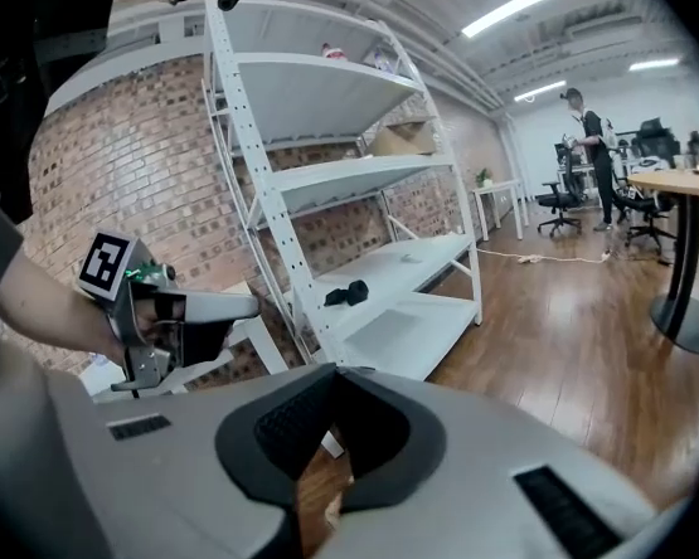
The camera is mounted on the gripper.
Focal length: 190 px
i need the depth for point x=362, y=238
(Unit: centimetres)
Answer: 130.5 centimetres or so.
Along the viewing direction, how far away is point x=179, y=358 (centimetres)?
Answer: Approximately 15.9 centimetres.
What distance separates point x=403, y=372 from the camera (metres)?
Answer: Point x=403, y=372 sits about 0.791 metres away.
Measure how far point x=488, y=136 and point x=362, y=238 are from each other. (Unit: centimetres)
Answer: 430.0 centimetres or so.
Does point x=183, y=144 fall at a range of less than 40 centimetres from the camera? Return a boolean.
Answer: False
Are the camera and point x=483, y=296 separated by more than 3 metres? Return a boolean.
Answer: False
